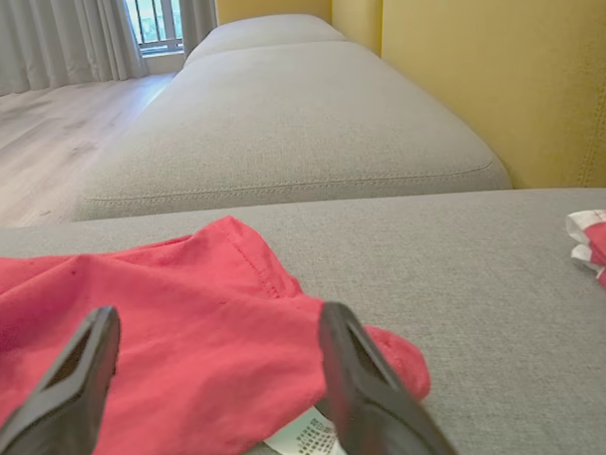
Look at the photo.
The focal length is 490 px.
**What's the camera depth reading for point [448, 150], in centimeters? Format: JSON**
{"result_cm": 62.8}

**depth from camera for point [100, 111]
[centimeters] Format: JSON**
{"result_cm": 261.5}

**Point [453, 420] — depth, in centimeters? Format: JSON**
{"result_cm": 20.5}

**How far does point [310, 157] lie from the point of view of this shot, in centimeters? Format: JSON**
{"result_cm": 60.9}

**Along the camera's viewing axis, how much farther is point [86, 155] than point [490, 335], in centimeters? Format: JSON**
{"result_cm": 165.1}

